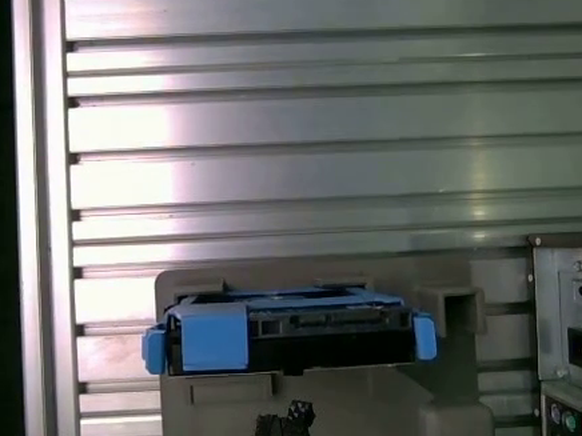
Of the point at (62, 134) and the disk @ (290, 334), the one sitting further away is the point at (62, 134).
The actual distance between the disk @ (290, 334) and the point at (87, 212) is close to 8 inches.
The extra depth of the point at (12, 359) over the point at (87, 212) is 29 inches.
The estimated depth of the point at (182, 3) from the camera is 15 inches.
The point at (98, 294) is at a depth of 14 inches.
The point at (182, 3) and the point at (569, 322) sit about 13 inches from each other.
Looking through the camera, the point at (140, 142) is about 14 inches away.
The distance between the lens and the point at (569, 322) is 14 inches.
